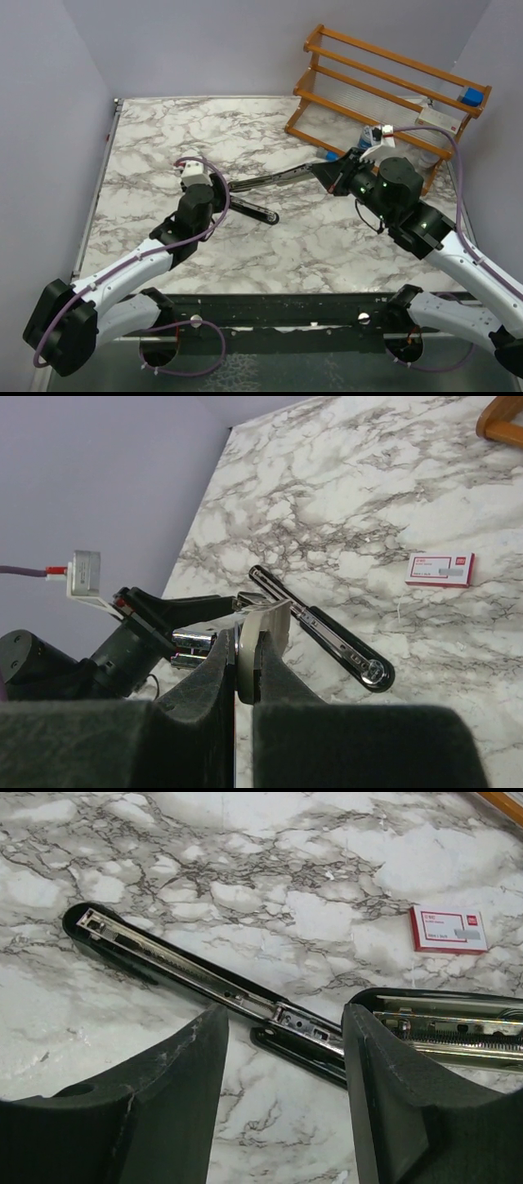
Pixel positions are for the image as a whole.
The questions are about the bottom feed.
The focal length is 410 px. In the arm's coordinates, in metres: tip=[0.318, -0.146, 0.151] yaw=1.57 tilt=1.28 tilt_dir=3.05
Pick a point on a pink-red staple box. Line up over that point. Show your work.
Pink-red staple box: pixel (447, 928)
Where the gripper would land: (232, 1066)
Gap right in the picture ≈ 0.175 m
Gap up in the picture ≈ 0.122 m
Picture right, in the arm's axes = (cos(yaw), sin(yaw)) = (cos(1.57), sin(1.57)) = (0.001, 1.000)
Picture up, in the arm's axes = (-sin(yaw), cos(yaw)) = (-1.000, 0.001)
Move = gap right · picture right + gap up · picture up = 0.175 · (0.001, 1.000) + 0.122 · (-1.000, 0.001) = (-0.122, 0.175) m
Target = tip + move = (0.318, -0.146) + (-0.122, 0.175) = (0.196, 0.029) m
Distance to move = √((-0.122)² + 0.175²) = 0.213 m
Already lined up (within 0.02 m)? 0.213 ≥ 0.02, so no
